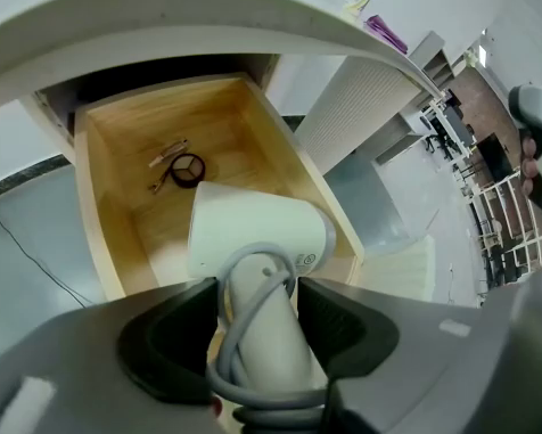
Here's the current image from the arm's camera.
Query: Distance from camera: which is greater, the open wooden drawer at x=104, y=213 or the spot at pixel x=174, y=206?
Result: the spot at pixel x=174, y=206
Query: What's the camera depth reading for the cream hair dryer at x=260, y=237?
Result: 9.4 centimeters
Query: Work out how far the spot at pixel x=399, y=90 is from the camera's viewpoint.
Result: 39.4 centimeters
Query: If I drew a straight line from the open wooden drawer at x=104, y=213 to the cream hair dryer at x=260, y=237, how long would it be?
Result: 13.3 centimeters
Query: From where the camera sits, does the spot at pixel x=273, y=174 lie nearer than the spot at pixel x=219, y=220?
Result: no
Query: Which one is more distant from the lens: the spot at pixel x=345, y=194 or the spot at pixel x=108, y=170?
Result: the spot at pixel x=345, y=194
